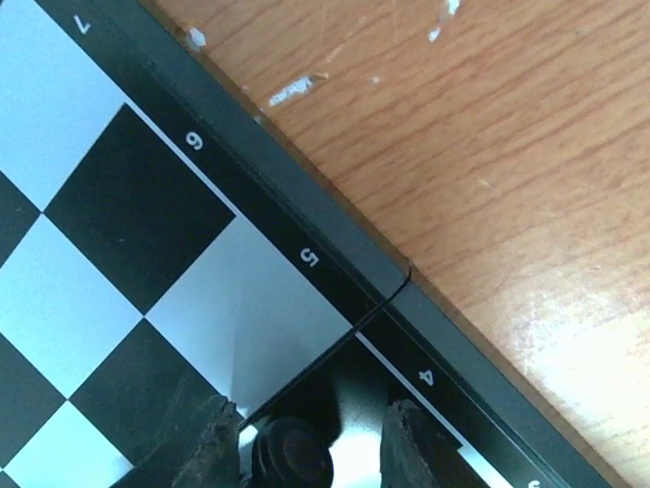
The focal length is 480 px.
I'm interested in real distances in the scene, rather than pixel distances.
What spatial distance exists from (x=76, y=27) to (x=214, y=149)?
3.6 cm

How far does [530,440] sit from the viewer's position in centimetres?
9.2

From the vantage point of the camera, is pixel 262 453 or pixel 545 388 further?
pixel 545 388

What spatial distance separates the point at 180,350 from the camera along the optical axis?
101mm

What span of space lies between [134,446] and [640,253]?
0.118 m

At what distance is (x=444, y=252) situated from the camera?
4.07 inches

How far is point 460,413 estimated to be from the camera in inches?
3.68

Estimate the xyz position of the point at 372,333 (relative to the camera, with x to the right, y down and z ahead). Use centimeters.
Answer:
(0.9, 1.8, 9.3)

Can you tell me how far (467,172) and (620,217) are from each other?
0.103 ft

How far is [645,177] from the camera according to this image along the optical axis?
9.4 centimetres

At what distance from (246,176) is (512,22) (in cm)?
5.9

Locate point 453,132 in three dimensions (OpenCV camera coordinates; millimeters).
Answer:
(26, -23, 98)

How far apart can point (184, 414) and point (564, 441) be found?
0.079m

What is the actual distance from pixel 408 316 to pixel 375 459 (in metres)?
0.032

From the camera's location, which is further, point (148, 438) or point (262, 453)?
point (148, 438)

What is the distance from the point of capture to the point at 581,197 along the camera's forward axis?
9.7 centimetres

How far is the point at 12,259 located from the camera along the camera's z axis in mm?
104

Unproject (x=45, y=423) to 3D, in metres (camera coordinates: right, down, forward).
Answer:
(-0.068, 0.044, 0.111)

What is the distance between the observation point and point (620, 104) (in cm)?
9.2

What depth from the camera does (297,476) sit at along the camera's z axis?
0.083 m
